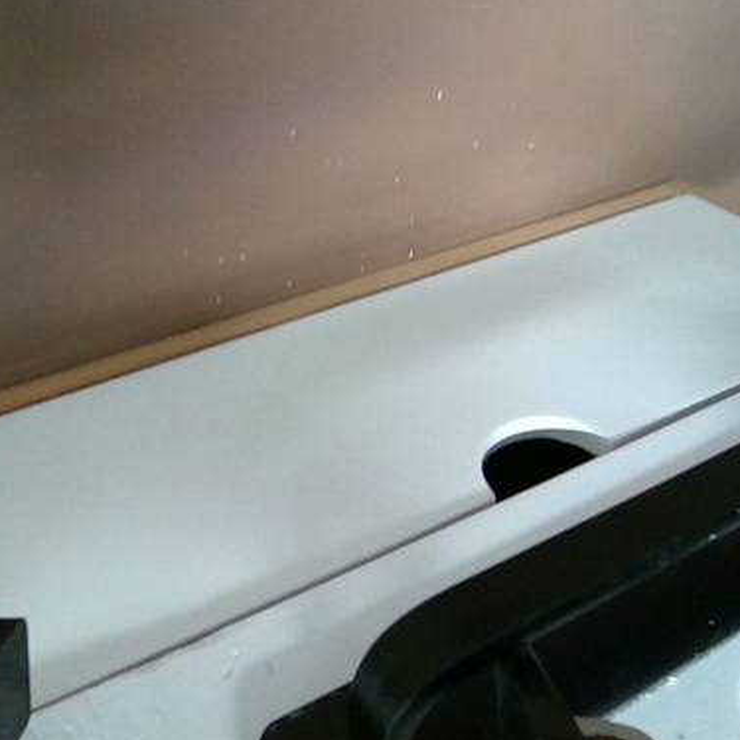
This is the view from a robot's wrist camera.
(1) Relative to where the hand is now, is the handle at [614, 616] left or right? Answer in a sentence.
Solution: Relative to the gripper, the handle at [614, 616] is on the right.
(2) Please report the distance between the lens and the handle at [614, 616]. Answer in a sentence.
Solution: Seen from the camera, the handle at [614, 616] lies at a depth of 15.5 cm.
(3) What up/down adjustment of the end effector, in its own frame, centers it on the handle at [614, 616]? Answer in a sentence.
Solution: Measured in the wrist cam image, the handle at [614, 616]'s vertical distance from the end effector's aim line is 0.8 cm up.
